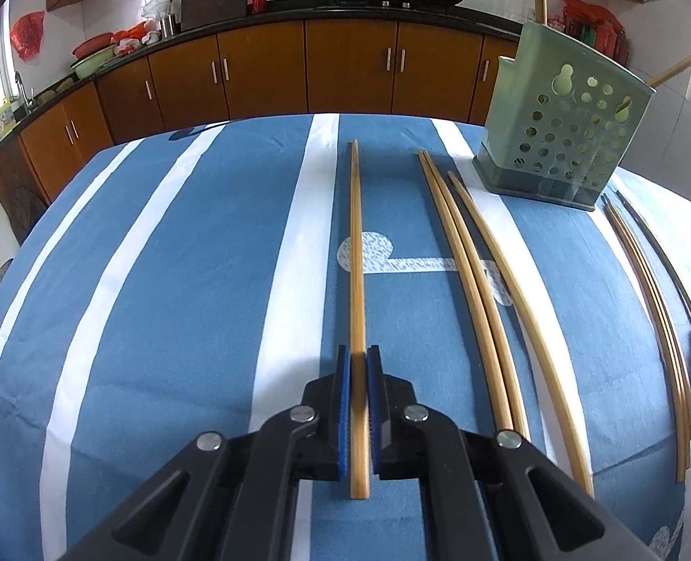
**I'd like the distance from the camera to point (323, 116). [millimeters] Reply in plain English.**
The camera is 305 mm from point (323, 116).

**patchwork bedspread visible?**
Nope.

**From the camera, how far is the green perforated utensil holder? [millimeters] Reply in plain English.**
That's 159 mm.

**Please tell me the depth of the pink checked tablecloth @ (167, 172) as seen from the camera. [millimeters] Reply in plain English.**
I can't spot any pink checked tablecloth.

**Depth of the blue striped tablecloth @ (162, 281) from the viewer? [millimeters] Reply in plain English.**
160 mm from the camera.

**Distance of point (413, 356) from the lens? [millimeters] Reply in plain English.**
About 134 mm.

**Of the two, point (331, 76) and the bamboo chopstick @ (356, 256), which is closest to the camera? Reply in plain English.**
The nearer one is the bamboo chopstick @ (356, 256).

